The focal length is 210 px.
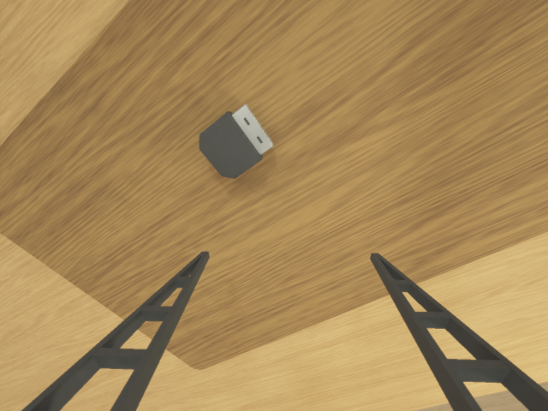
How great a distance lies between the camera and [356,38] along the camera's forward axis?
111 millimetres

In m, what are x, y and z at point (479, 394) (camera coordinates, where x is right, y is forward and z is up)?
(0.254, 0.264, -0.234)

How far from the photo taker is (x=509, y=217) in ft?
0.509

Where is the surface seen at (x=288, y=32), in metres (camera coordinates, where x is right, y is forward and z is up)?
(0.008, 0.111, 0.090)

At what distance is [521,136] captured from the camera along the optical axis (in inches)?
5.15

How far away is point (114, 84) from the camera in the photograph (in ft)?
0.403

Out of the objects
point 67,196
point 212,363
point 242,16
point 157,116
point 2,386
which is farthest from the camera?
point 2,386

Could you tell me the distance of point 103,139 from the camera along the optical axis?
0.136 metres

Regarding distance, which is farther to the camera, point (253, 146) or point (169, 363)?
point (169, 363)

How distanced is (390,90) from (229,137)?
9.6 centimetres

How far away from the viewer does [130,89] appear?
12.4 cm

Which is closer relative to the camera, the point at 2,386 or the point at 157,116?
the point at 157,116

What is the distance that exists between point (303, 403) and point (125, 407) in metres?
0.308

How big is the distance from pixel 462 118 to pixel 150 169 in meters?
0.199

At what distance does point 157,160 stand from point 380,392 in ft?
1.182

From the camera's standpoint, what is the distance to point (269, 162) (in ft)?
0.462

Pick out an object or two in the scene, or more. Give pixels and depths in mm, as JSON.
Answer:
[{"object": "plug", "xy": [235, 142], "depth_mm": 123}]

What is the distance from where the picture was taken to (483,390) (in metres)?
0.261
